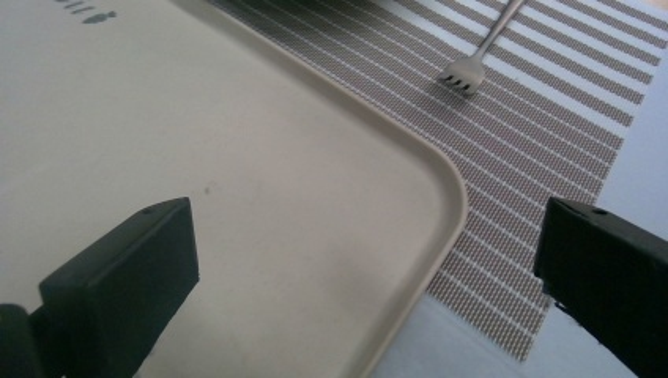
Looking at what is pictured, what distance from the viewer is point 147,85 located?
0.642ft

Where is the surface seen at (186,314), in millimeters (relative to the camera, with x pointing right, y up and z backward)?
(-62, -53, -144)

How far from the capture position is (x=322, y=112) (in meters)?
0.194

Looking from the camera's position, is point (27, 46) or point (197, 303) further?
point (27, 46)

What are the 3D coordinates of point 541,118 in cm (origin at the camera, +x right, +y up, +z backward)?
(12.7, 4.2, -20.7)

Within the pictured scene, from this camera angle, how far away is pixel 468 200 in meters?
0.179

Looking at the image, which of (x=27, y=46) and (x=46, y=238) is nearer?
(x=46, y=238)

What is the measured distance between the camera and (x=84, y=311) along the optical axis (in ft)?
0.177

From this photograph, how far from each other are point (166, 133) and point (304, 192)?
0.270 ft

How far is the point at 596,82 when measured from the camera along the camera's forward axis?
226mm

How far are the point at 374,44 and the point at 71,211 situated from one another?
0.639 ft

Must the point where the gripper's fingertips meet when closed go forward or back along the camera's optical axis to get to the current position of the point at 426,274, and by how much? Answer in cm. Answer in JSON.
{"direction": "forward", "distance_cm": 3.3}

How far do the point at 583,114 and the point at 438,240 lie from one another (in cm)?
13.8

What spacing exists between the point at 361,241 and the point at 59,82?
0.630 ft

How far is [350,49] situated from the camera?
0.222 meters

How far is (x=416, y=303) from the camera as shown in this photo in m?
0.154

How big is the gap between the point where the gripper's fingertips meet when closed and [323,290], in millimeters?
57

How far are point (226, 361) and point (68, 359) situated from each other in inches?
3.64

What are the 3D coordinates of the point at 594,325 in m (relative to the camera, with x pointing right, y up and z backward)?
(0.058, -0.030, -0.075)

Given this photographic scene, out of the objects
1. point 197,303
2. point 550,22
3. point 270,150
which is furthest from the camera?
point 550,22

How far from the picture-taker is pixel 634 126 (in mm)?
210

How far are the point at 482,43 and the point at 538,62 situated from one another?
0.129 feet

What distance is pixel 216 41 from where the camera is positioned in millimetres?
214

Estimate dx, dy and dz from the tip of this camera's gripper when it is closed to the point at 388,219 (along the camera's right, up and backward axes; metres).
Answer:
(0.018, -0.009, -0.055)

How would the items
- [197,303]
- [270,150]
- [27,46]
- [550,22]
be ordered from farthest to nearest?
[550,22] > [27,46] > [270,150] > [197,303]

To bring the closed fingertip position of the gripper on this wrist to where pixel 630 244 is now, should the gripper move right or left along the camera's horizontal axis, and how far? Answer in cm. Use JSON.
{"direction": "right", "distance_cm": 5.0}

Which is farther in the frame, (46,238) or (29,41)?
(29,41)
